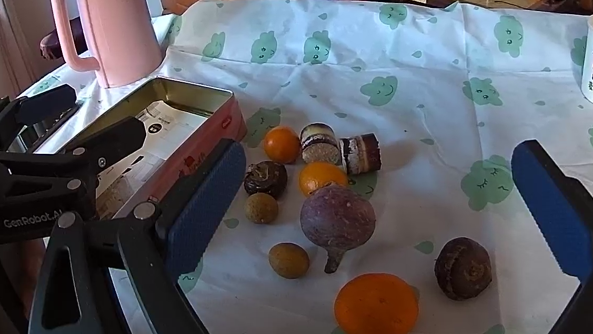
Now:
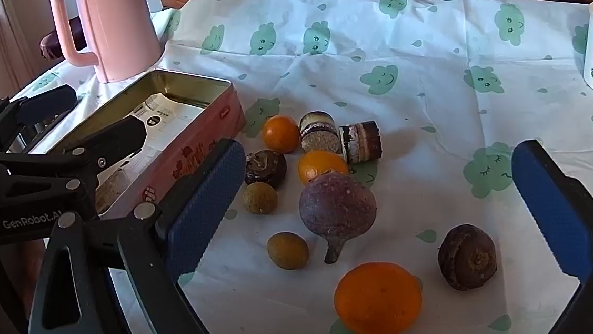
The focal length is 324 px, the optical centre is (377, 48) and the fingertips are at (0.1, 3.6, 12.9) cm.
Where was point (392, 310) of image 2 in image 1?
[390, 318]
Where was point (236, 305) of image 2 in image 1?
[238, 312]
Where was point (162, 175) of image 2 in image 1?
[165, 184]
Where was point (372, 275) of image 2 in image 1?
[371, 285]
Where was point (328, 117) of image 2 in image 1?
[328, 129]
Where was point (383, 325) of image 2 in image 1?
[381, 332]
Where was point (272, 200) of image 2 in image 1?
[273, 210]
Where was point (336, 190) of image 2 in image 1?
[336, 203]
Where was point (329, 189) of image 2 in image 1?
[329, 202]
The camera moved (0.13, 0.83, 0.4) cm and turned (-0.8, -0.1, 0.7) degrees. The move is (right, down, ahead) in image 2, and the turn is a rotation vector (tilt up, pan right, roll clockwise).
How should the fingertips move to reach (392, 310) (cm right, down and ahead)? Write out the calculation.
Same point in image 1: (390, 318)
Lens distortion: too large to triangulate
Depth ~ 12.3 cm
Right of the camera ~ 0.7 cm
Down from the camera ~ 13.1 cm
Offset = (right, down, depth) - fingertips = (0.7, 13.1, 12.3) - (0.1, 3.6, 12.9) = (0.6, 9.5, -0.6) cm
Between the fingers? no
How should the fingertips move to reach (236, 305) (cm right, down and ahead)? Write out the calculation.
Same point in image 1: (238, 312)
Lens distortion: too large to triangulate
Depth ~ 14.0 cm
Right of the camera ~ -8.9 cm
Down from the camera ~ 16.1 cm
Offset = (right, down, depth) - fingertips = (-8.9, 16.1, 14.0) - (0.1, 3.6, 12.9) = (-9.0, 12.5, 1.1) cm
Between the fingers? no
